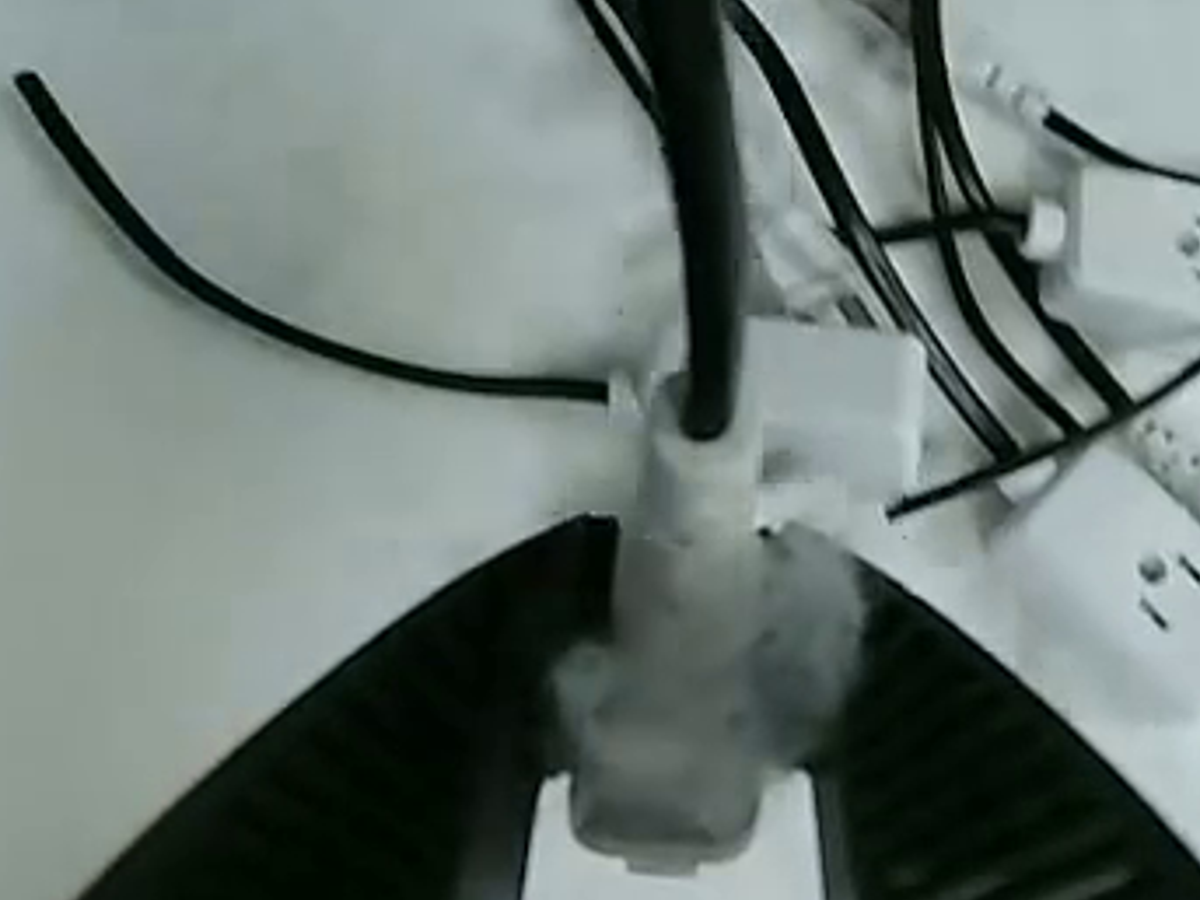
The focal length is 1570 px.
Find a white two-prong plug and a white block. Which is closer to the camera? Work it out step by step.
White two-prong plug: pixel (662, 702), depth ≈ 12.0 cm
White block: pixel (813, 397), depth ≈ 28.3 cm
Comparison: 12.0 < 28.3
Closer: white two-prong plug
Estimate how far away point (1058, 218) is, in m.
0.312
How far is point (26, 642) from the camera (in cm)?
26.1
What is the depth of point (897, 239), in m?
0.316
